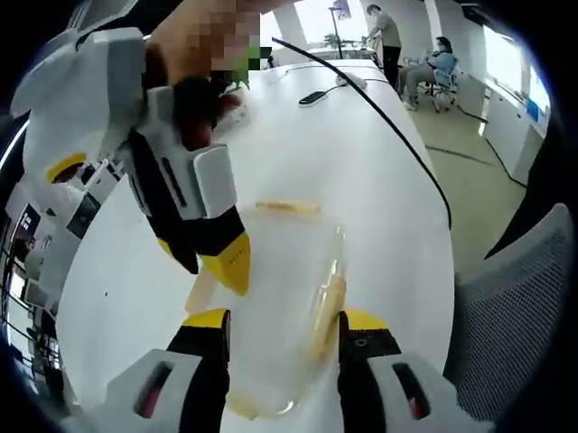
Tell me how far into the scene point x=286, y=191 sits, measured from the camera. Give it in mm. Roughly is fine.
291 mm
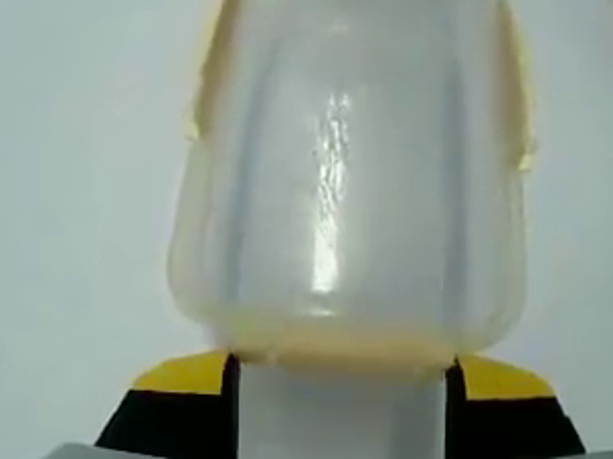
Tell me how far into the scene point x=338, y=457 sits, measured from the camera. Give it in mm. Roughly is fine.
173 mm
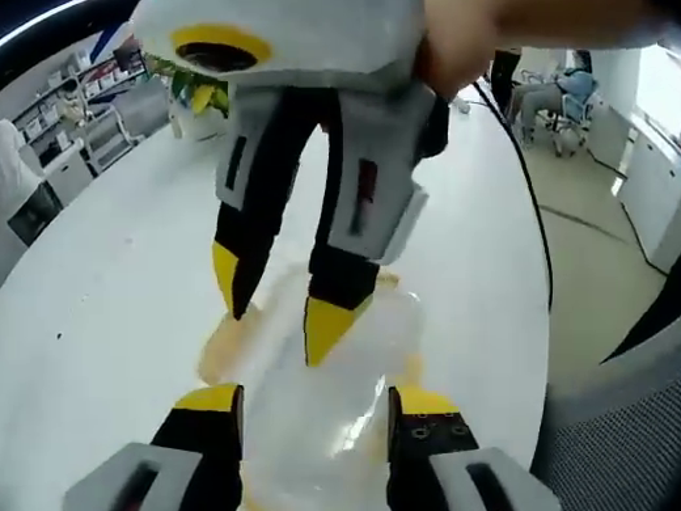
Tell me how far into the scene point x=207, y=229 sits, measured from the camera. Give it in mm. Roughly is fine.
365 mm
